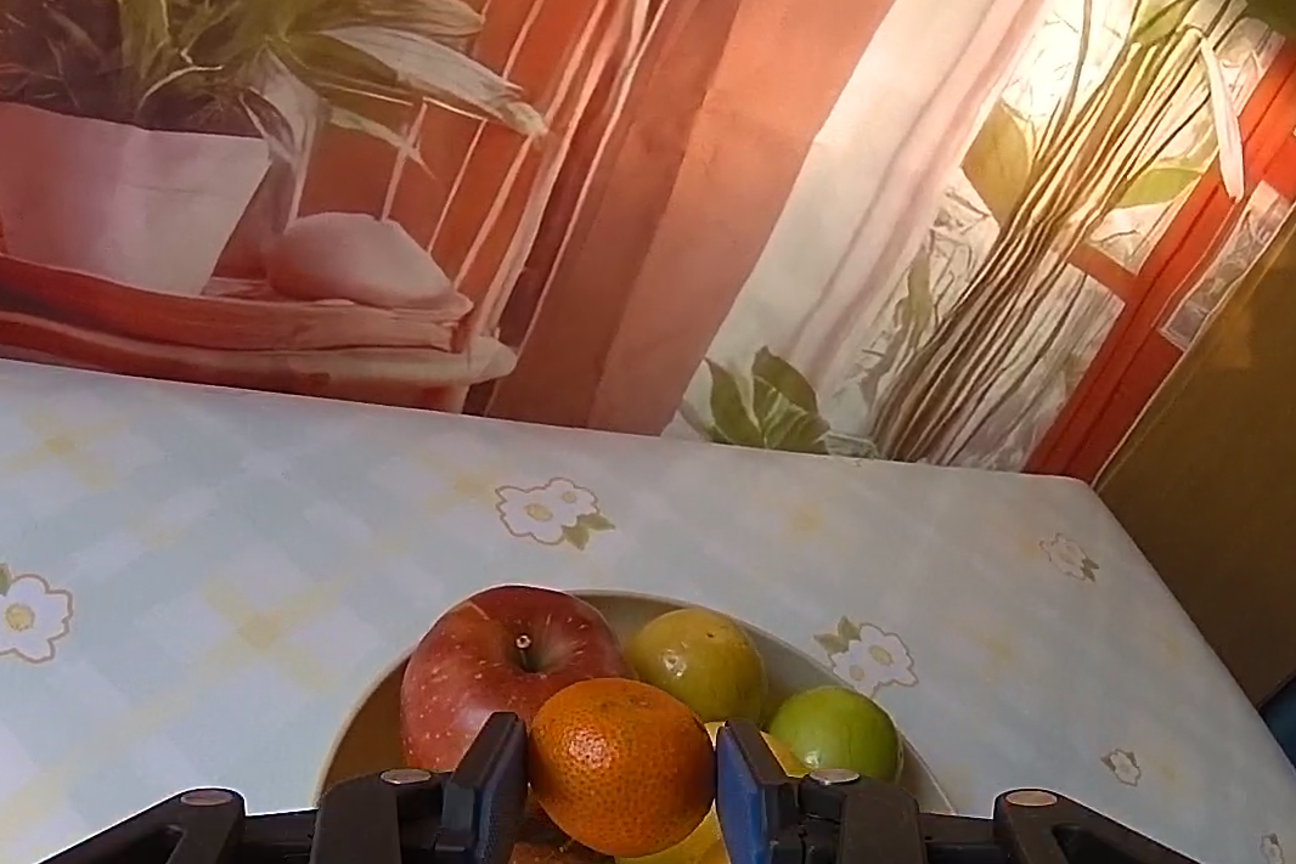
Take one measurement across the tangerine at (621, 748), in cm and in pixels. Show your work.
Actual span ≈ 3.0 cm
Edge pixels: (621, 678), (621, 858)
Span in pixels = 858 − 678 = 180 px
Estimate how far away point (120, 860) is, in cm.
7.7
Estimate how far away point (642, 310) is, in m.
0.492
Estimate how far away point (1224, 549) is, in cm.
65.9
